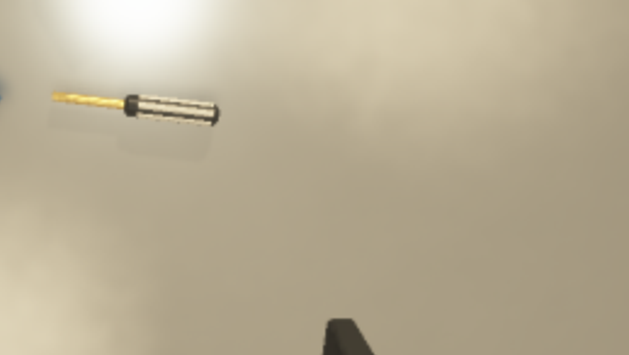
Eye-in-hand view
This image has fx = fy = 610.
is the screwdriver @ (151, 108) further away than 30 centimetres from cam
Yes

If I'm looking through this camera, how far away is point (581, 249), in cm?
58 centimetres

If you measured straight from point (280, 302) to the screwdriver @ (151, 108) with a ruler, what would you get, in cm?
21 centimetres

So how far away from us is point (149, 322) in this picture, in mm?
502 millimetres

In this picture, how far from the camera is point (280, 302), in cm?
53 centimetres

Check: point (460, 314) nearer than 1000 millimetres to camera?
Yes

